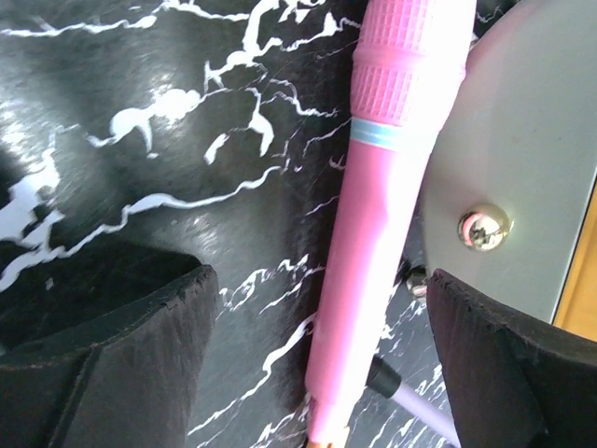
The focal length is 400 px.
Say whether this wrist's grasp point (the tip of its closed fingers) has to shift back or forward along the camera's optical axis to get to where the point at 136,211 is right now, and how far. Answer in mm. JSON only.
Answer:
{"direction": "back", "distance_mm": 21}

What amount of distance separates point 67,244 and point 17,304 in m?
0.020

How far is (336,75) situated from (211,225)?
0.266ft

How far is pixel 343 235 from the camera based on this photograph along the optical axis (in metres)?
0.176

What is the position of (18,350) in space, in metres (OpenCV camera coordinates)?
(-0.051, 0.023, 0.076)

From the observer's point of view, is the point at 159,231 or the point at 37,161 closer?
the point at 37,161

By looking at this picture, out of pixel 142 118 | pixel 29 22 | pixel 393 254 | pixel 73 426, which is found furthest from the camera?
pixel 393 254

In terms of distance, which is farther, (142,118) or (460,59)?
(460,59)

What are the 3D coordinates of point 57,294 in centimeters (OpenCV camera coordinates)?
(-6.9, 2.0, 11.9)

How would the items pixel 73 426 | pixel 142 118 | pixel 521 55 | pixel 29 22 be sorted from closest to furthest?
pixel 73 426 → pixel 29 22 → pixel 142 118 → pixel 521 55

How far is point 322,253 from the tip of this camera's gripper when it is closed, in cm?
5.0

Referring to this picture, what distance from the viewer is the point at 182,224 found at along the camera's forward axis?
0.141 m

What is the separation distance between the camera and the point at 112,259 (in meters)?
0.128

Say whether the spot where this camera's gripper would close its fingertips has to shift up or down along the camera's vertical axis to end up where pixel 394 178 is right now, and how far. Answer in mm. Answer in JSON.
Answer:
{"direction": "up", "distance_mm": 37}

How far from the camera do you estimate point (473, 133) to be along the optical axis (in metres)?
0.171

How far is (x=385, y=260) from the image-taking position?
17.5 cm

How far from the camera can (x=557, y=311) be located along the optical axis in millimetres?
178

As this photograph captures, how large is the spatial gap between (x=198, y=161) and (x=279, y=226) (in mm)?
49

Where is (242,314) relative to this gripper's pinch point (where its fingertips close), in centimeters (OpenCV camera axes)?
(-3.2, 1.9, 2.6)

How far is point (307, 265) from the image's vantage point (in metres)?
0.194

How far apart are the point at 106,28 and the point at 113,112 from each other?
2.1 centimetres

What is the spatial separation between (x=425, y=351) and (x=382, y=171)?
0.241 m

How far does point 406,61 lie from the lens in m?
0.141

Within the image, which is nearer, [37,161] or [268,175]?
[37,161]

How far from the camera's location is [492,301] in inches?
4.11

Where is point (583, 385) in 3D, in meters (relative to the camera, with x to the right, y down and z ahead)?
(0.043, 0.024, 0.057)

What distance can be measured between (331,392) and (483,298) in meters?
0.119
